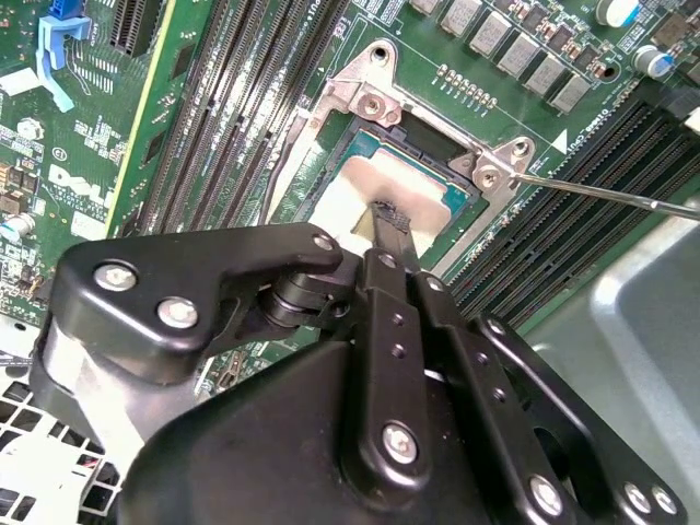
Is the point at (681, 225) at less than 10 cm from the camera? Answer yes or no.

no

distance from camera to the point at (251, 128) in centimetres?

approx. 14.4 cm

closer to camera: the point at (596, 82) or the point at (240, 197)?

the point at (596, 82)

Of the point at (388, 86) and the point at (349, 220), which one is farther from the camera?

the point at (349, 220)

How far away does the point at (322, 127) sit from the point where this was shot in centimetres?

approx. 14.4 cm

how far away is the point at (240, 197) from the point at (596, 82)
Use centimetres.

approx. 12.3 cm

